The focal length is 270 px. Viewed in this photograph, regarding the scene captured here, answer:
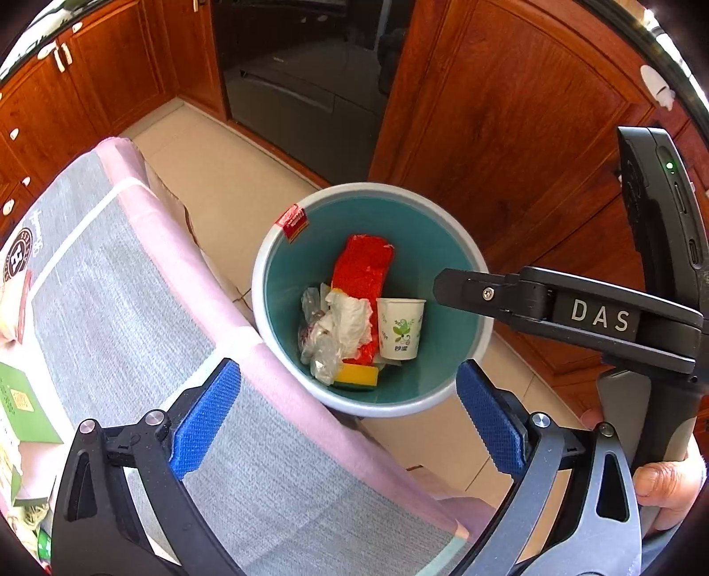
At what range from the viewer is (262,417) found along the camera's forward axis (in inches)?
5.46

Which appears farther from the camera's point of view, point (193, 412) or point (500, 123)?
point (500, 123)

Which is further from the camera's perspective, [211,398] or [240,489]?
[240,489]

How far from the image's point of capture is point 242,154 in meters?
0.82

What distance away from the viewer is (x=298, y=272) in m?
0.33

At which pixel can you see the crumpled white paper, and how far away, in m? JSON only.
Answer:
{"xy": [352, 317], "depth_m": 0.349}

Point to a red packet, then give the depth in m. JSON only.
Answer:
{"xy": [364, 266], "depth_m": 0.375}

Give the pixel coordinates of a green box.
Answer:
[22,408]

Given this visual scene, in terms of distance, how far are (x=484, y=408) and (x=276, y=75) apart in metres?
0.69

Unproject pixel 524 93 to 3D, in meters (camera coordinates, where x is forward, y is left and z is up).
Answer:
(0.220, -0.222, 0.243)

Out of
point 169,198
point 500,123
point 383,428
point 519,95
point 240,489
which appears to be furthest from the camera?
point 383,428

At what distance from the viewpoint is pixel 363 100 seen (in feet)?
1.32

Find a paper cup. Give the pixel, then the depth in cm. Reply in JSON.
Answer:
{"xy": [401, 328], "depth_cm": 34.3}

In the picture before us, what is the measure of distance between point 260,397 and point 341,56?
1.669 feet

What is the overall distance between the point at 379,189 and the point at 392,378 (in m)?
0.24

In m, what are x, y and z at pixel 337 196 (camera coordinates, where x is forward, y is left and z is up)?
(0.272, 0.010, 0.095)

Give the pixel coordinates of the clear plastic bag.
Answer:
(319, 346)

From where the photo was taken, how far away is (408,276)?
382 millimetres

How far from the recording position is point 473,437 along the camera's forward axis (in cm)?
58.5

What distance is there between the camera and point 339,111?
1.510 ft

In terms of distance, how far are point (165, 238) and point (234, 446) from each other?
158 millimetres

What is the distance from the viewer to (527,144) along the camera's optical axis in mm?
271
